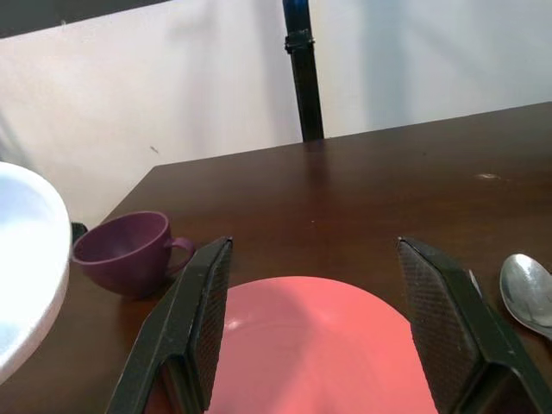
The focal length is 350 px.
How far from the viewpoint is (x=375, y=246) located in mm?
333

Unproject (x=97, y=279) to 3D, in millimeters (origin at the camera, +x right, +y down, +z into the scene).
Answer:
(-160, 69, 311)

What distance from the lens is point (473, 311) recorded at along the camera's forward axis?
7.1 cm

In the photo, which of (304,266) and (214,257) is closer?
(214,257)

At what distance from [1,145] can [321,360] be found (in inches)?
46.74

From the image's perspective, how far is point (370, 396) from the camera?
8.10 inches

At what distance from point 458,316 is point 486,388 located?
1.3cm

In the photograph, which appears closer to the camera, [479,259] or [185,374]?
[185,374]

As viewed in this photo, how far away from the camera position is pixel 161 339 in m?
0.068

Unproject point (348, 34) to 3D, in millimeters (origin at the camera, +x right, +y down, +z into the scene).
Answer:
(162, -378, 788)

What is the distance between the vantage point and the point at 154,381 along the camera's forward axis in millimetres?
63

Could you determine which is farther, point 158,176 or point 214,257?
point 158,176

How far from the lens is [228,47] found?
0.826 m

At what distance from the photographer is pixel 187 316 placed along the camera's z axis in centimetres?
7.1

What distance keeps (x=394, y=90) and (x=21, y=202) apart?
0.832 m

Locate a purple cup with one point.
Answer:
(129, 253)

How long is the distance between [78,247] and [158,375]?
303 mm

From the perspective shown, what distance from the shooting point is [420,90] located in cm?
85.0
